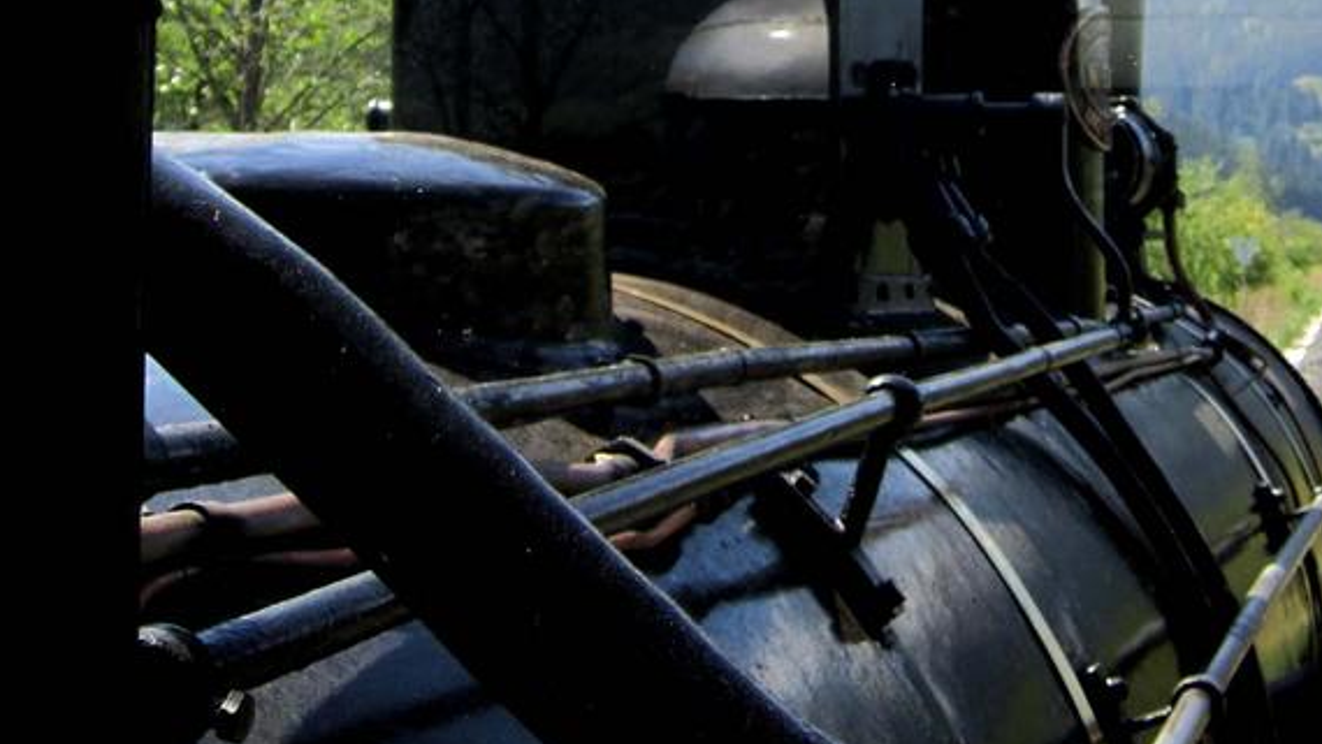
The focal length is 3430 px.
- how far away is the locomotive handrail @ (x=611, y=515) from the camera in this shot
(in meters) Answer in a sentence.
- The depth is 4.23 metres.
